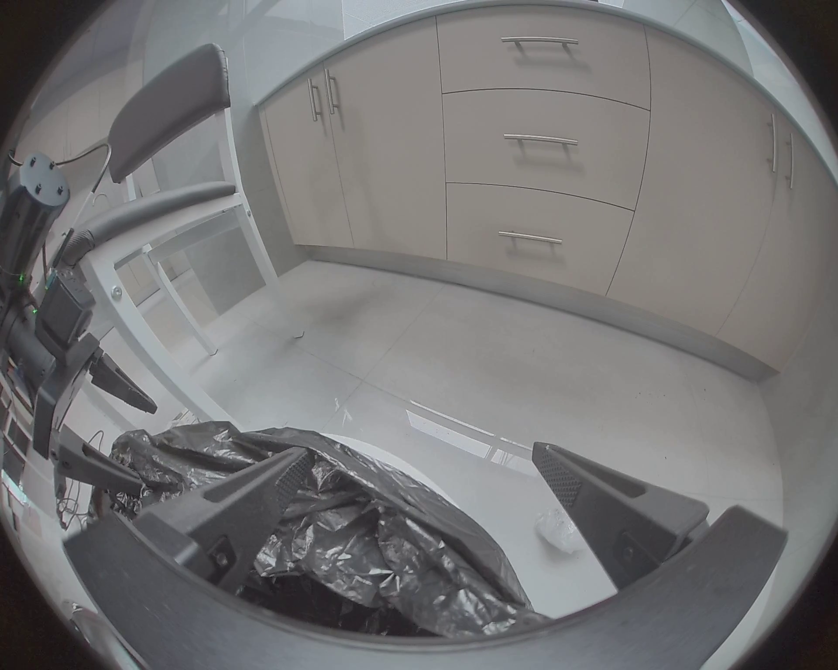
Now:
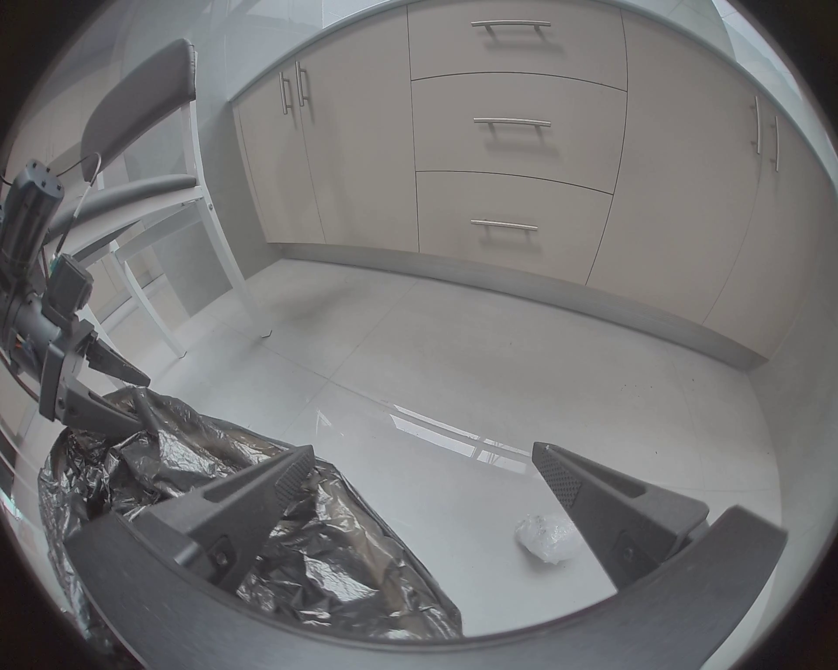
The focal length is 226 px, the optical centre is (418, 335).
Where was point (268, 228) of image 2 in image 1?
[295, 230]
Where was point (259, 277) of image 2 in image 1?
[288, 277]
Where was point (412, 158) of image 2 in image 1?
[442, 170]
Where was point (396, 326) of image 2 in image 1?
[424, 331]
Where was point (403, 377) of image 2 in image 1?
[433, 380]
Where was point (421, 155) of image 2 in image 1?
[451, 167]
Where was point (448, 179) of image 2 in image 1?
[478, 192]
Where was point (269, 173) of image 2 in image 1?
[298, 178]
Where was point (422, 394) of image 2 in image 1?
[451, 397]
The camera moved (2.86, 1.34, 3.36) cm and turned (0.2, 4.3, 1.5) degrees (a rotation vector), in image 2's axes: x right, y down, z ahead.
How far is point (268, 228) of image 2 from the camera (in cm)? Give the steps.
In image 1: (295, 230)
Lens distortion: too large to triangulate
Depth by eye ≈ 84.2 cm
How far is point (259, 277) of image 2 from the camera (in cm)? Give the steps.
In image 1: (288, 277)
Lens distortion: too large to triangulate
Depth by eye ≈ 87.3 cm
